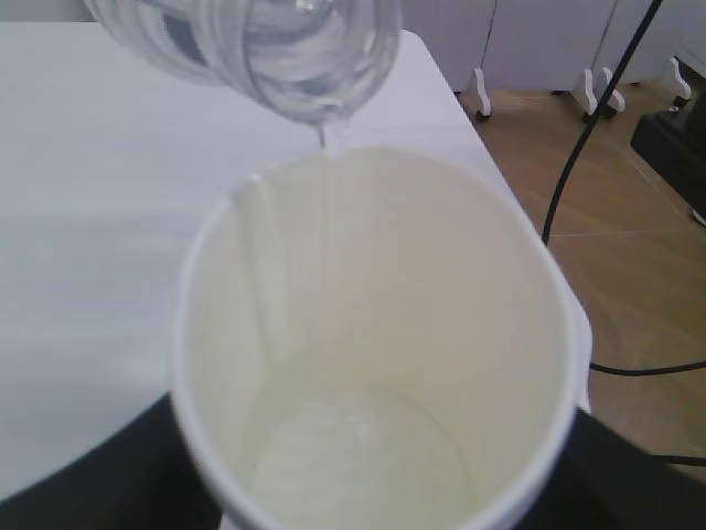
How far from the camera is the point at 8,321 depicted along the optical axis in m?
0.241

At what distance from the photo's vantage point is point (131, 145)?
34.6cm

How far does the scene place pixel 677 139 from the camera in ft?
1.091

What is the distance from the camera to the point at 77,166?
326mm

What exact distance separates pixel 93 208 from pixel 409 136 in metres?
0.200

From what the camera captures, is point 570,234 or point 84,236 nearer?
point 84,236

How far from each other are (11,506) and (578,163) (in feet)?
5.576

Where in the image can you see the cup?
(375, 332)

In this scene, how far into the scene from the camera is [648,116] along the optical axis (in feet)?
1.174

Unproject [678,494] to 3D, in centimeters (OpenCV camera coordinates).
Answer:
(4.0, 3.0, 6.7)

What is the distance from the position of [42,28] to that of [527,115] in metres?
1.545

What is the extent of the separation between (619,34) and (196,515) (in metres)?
1.929

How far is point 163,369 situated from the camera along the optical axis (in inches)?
8.99

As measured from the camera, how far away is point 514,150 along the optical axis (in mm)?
1587

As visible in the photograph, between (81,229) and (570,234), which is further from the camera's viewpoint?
(570,234)

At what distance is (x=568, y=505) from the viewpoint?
0.072m

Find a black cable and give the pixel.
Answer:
(574,155)

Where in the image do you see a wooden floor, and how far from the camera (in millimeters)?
(640, 287), 1227 millimeters

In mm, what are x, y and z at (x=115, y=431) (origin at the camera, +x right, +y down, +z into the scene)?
(-90, 70, 207)

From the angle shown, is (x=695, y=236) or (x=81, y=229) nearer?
(x=81, y=229)
